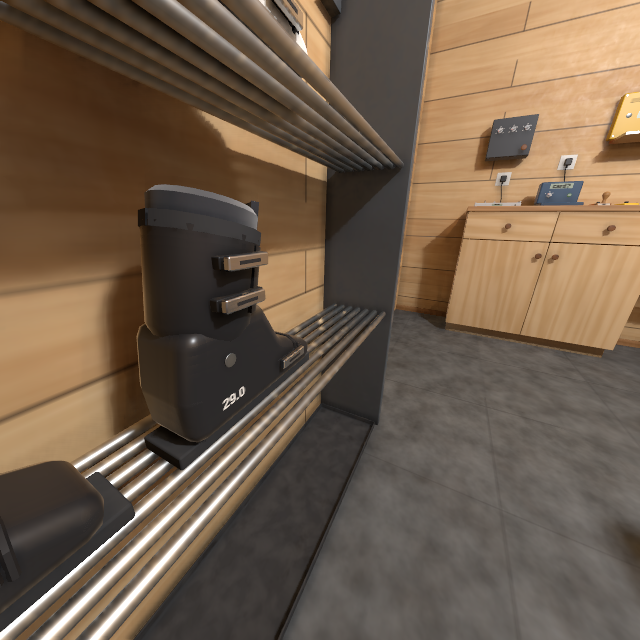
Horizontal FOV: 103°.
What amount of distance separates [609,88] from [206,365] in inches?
101.98

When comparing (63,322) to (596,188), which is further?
(596,188)

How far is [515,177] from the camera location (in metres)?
1.788

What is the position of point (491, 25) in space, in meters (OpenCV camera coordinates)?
(1.094, -1.878, 1.622)

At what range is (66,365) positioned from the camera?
1.058 ft

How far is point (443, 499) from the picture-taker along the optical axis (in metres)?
0.751

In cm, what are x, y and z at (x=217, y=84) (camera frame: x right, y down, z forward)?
(-12.4, -28.5, 30.8)

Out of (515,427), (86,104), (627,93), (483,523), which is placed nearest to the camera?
(86,104)

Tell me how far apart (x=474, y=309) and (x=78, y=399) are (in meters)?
2.041

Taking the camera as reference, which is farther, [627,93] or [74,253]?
[627,93]

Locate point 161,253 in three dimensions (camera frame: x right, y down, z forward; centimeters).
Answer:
(-15.5, -6.5, 24.8)

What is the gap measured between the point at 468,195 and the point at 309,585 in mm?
2365

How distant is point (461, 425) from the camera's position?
40.65 inches

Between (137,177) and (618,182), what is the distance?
8.273 ft

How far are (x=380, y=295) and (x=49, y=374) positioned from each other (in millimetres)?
774

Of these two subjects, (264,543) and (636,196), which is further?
(636,196)

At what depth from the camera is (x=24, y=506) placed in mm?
187

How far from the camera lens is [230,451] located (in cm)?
32.4

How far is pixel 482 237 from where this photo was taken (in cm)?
165.2

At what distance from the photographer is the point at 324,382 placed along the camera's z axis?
0.475 m

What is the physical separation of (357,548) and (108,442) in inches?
24.67

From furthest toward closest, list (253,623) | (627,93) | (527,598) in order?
(627,93)
(527,598)
(253,623)

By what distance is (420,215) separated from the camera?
6.982 ft
